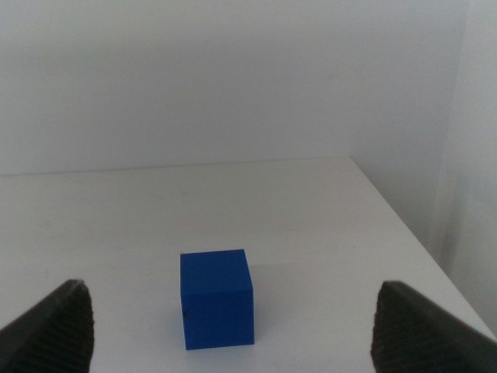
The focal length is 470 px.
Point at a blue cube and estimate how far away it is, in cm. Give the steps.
Pixel: (215, 280)
Edge pixels: (213, 252), (221, 346)
Size in pixels = sqrt((221 - 213)^2 + (346 - 252)^2) = 94 px
Actual size: about 6.7 cm
Depth = focal length * actual size / size in pixels = 470 * 6.7 / 94 = 33.5 cm
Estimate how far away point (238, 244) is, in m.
0.464
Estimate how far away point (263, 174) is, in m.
0.621
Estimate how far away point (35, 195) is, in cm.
60.3
